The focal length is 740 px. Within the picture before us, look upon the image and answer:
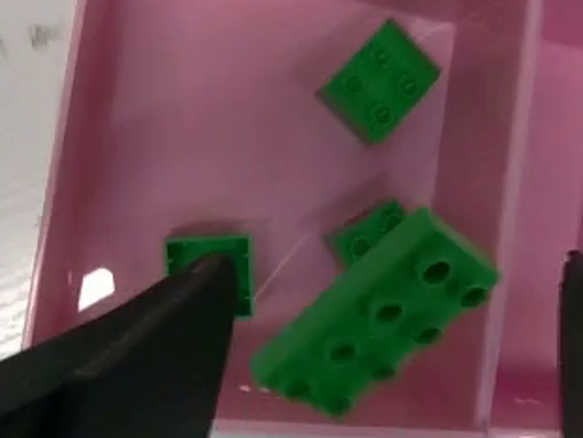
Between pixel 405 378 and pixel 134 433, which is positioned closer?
pixel 134 433

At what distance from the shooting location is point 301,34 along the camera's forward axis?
0.304 metres

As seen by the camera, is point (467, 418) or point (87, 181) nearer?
point (467, 418)

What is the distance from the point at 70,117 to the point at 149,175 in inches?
2.58

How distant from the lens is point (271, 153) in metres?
0.303

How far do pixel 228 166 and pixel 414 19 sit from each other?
10.2 centimetres

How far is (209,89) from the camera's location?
11.73 inches

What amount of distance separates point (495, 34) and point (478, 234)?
0.254 feet

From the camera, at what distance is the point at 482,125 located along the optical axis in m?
0.278

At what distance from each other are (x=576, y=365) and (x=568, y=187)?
23.1cm

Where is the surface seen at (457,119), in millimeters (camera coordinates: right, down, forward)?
(69, -41, 301)

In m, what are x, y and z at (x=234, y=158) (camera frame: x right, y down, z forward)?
(-0.022, -0.024, 0.301)

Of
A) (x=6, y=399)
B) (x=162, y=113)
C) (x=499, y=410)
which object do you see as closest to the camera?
(x=6, y=399)

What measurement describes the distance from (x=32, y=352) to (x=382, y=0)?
23.7 centimetres

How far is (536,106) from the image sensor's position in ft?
1.063

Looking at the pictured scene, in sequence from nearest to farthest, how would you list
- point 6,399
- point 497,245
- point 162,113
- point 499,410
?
point 6,399 < point 497,245 < point 499,410 < point 162,113

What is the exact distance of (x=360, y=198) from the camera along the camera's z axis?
1.019 ft

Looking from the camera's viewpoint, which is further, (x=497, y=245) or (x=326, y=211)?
(x=326, y=211)

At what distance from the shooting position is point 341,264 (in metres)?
0.309

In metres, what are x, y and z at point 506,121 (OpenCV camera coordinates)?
(0.078, -0.035, 0.258)

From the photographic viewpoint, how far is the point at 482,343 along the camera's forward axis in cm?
25.3

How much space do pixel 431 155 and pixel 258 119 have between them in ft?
0.249

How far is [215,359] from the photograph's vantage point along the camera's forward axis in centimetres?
13.5
